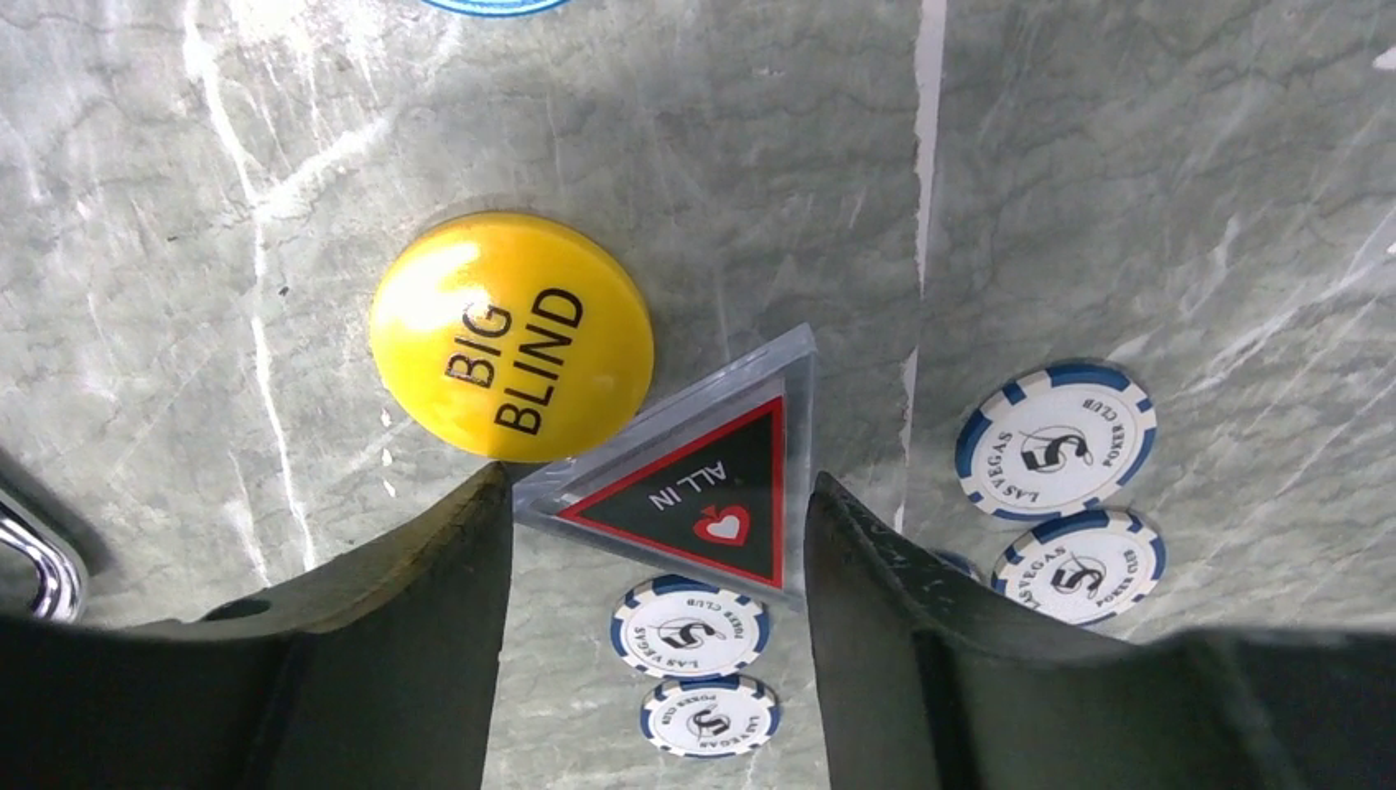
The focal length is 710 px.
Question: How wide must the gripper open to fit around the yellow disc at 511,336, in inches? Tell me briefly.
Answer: For the yellow disc at 511,336, the width is 1.9 inches.

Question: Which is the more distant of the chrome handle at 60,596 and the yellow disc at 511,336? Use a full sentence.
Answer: Given the chrome handle at 60,596 and the yellow disc at 511,336, the farther one from the lens is the chrome handle.

